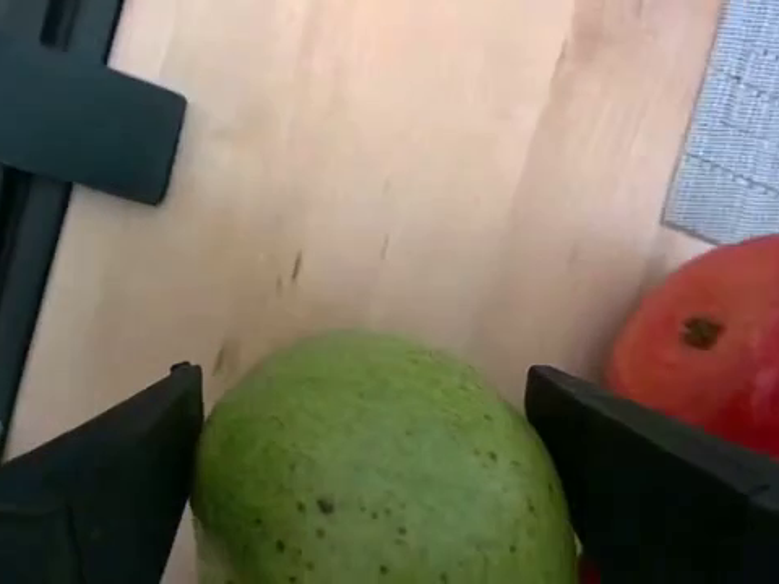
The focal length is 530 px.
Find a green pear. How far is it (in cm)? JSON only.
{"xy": [377, 463], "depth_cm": 7.4}
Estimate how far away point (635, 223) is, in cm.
14.4
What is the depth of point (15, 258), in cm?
11.2
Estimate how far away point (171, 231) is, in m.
0.118
